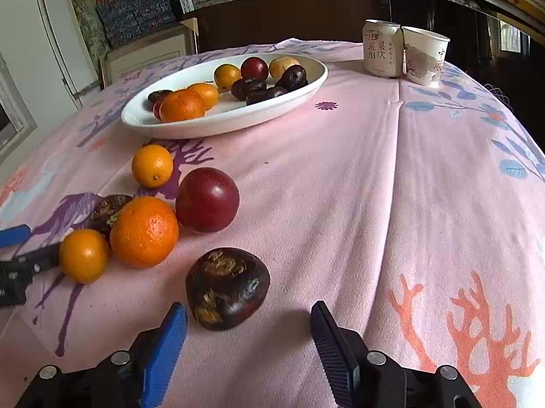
**Question:** how wide would u say the dark fruit near x=227, y=282 is
**Answer:** Approximately 42 mm

**Question:** Which one is more in the foreground, the smaller orange near x=209, y=92 or the large orange near x=145, y=234?
**Answer:** The large orange

**Question:** How distant is the dark fruit near x=227, y=282 from the white oval plate near x=230, y=115?
**Answer:** Approximately 143 mm

